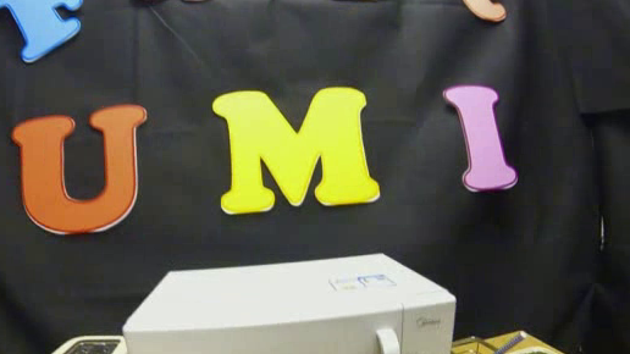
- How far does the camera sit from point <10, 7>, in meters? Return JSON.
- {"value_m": 0.690}
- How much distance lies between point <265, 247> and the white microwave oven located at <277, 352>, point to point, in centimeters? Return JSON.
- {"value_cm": 40.2}
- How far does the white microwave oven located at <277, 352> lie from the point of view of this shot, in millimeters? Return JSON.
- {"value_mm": 376}
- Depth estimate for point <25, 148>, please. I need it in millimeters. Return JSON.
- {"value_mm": 664}
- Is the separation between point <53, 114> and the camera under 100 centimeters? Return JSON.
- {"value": true}
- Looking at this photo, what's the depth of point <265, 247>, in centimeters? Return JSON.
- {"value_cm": 76.9}
